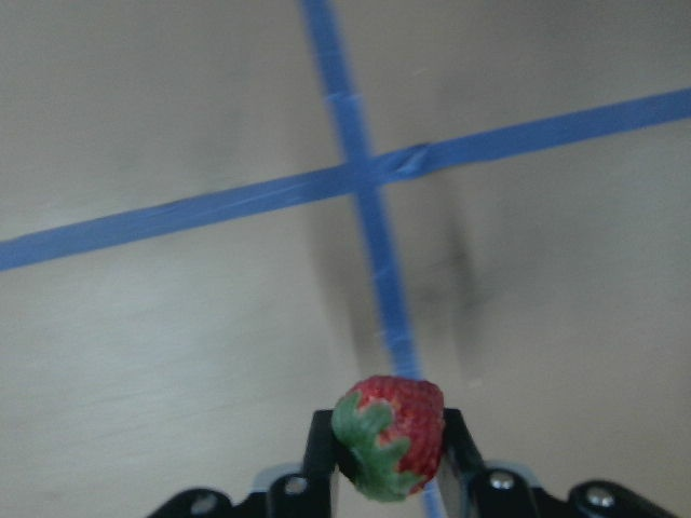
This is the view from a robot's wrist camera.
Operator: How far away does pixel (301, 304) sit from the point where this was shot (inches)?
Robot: 7.1
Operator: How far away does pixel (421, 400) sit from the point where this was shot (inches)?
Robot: 5.3
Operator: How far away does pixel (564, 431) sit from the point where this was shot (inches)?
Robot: 7.8
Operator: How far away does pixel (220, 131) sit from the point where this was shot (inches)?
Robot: 6.5
